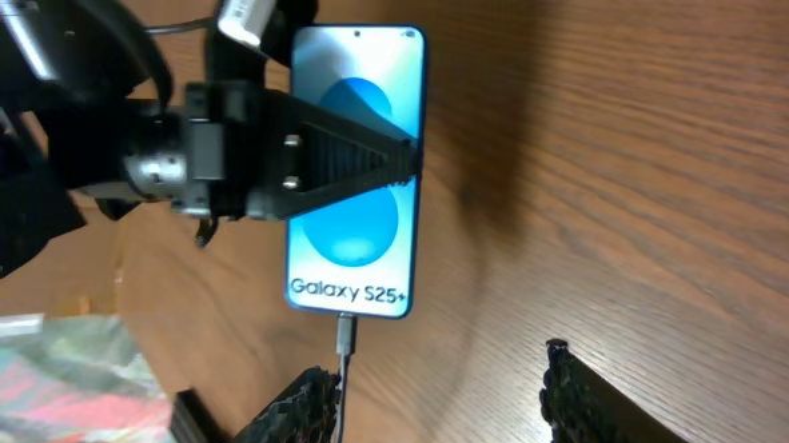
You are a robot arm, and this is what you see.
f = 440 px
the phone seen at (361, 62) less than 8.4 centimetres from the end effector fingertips no
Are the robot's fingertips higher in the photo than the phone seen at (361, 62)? no
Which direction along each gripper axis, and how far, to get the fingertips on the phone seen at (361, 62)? left 3.4 centimetres, then up 6.1 centimetres, then forward 17.6 centimetres
